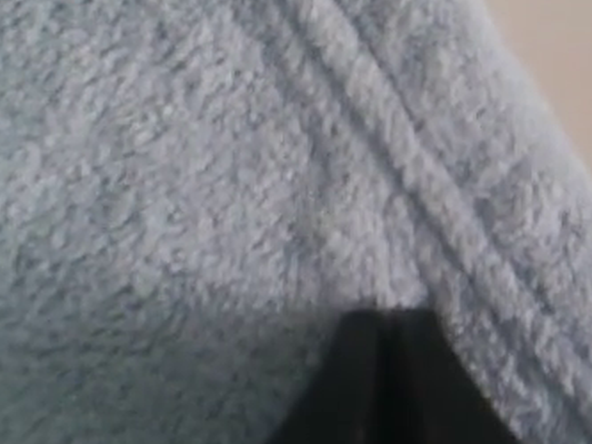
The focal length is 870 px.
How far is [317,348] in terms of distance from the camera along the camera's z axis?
0.12 meters

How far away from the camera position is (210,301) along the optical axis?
0.12 m

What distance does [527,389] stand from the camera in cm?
12.0

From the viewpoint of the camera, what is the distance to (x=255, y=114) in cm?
11.9

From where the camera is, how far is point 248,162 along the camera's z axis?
12.0 cm

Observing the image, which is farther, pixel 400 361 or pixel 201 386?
pixel 201 386

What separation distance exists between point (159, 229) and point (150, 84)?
2.0cm

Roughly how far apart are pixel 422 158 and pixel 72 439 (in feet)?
0.20

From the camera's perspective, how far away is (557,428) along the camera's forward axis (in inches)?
4.73

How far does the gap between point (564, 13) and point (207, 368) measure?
69mm

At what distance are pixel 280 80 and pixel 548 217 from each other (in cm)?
4.1

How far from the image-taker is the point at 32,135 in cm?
12.2

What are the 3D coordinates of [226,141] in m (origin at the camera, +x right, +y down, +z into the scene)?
(-0.009, -0.011, 0.120)

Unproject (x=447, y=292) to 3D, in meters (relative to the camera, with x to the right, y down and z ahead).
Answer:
(0.021, 0.010, 0.119)

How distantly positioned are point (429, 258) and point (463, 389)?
0.03m

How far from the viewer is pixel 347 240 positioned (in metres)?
0.12

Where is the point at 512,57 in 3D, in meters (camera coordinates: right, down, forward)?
(0.030, -0.023, 0.117)

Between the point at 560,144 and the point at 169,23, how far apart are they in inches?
2.20

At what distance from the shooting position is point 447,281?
4.69 inches
